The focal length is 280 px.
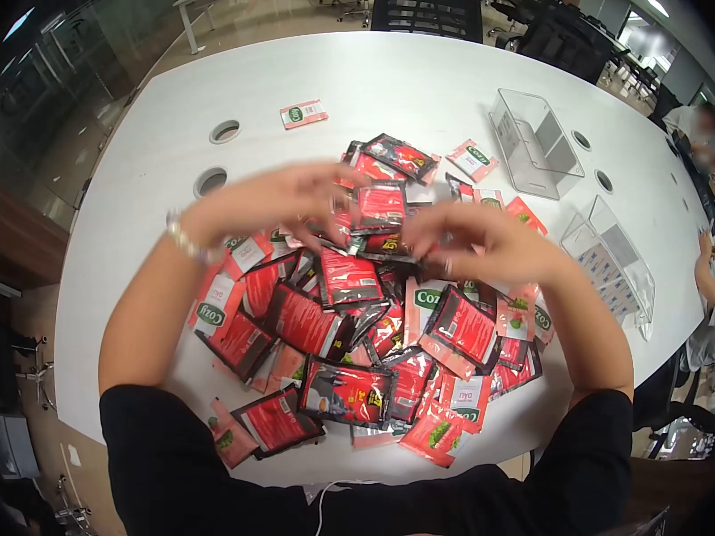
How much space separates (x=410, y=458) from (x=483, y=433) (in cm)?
9.3

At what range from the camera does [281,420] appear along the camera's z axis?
0.847ft

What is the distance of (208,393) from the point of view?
0.876 ft

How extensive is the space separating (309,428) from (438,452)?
0.151 meters

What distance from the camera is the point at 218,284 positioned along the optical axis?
0.313 meters

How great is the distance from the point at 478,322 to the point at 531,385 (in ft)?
0.418

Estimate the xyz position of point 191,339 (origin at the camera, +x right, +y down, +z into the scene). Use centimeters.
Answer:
(-20.8, 9.0, 29.1)

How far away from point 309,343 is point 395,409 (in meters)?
0.117

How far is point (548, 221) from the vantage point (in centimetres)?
35.7

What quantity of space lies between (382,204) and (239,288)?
0.200 meters

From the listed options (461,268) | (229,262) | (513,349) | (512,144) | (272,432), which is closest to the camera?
(461,268)

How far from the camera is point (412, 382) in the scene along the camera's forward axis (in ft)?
0.891

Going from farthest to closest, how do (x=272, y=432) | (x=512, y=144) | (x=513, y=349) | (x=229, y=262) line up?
(x=512, y=144) > (x=229, y=262) > (x=513, y=349) > (x=272, y=432)

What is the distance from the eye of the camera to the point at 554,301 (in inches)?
8.30

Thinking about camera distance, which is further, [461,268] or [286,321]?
[286,321]

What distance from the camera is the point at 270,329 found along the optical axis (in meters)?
0.295

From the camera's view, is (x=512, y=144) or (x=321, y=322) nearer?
(x=321, y=322)

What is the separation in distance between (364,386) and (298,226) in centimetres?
17.7

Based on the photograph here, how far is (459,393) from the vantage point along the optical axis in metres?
0.271

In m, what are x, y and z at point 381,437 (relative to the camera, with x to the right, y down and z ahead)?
(0.028, 0.188, 0.262)

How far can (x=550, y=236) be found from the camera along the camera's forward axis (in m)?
0.346

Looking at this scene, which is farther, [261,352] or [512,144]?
[512,144]

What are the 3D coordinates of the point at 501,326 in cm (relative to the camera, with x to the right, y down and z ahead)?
(17.0, 6.9, 28.8)
